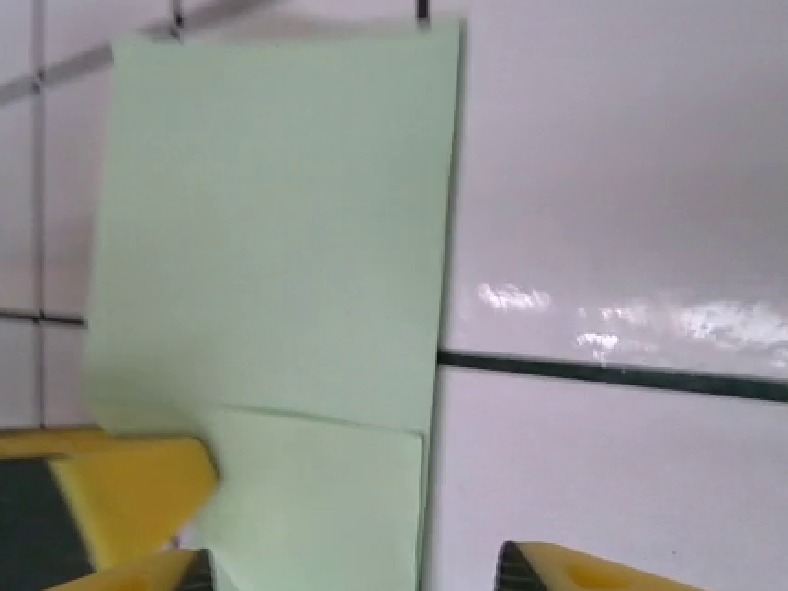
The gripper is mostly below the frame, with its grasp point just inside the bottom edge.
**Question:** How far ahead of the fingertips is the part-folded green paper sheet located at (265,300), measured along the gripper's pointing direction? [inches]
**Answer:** 4.9

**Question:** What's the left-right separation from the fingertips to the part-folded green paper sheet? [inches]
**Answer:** left: 1.0

